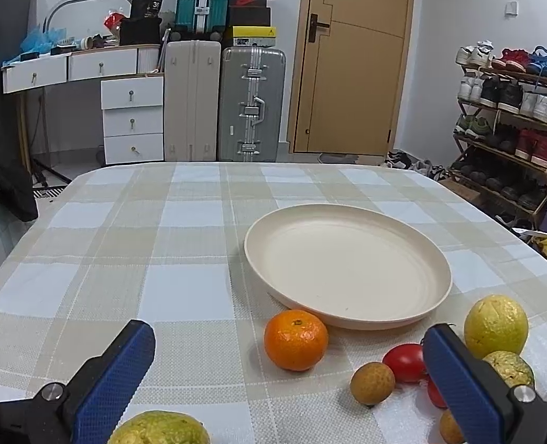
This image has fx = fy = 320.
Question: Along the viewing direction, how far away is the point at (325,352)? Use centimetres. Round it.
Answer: 19 centimetres

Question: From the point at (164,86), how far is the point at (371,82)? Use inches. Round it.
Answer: 60 inches

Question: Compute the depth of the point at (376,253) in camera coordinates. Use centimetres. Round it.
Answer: 33 centimetres

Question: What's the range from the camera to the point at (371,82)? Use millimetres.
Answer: 2220 millimetres

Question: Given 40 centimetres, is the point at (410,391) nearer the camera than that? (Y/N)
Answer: Y

